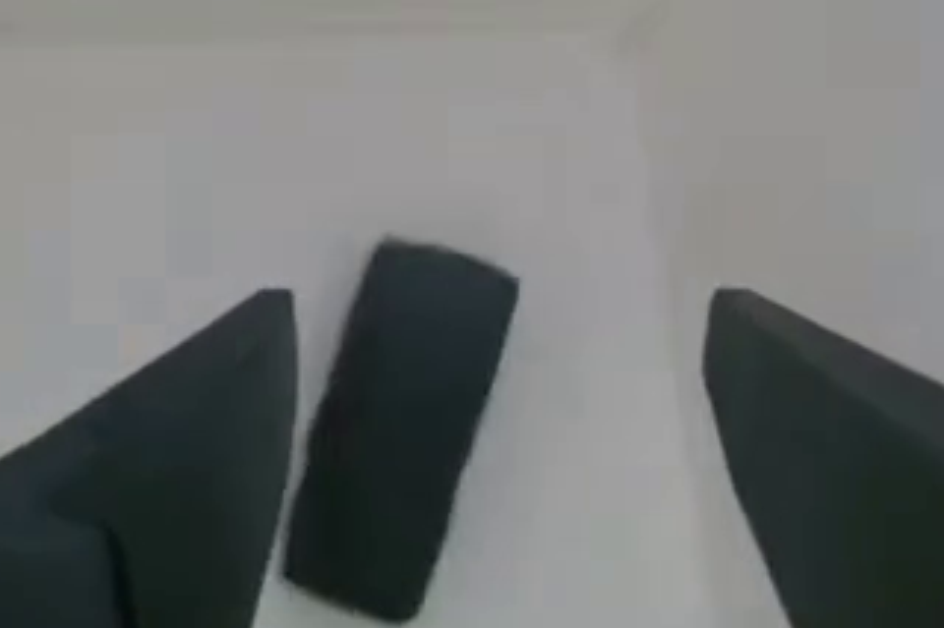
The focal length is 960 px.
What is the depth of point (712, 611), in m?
0.28
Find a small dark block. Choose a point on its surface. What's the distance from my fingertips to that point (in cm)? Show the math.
Where the fingertips would meet: at (491, 359), depth ≈ 10.9 cm
Small dark block: at (402, 423), depth ≈ 26.6 cm
Ahead = object depth - fingertip depth = 26.6 - 10.9 = 15.7 cm
Right of the fingertips ≈ -1.0 cm
Down from the fingertips ≈ 4.4 cm
Straight-line distance = √(ahead² + right² + down²) = √(15.7² + (-1.0)² + 4.4²) = 16.3 cm
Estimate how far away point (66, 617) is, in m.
0.05
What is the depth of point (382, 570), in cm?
25.6
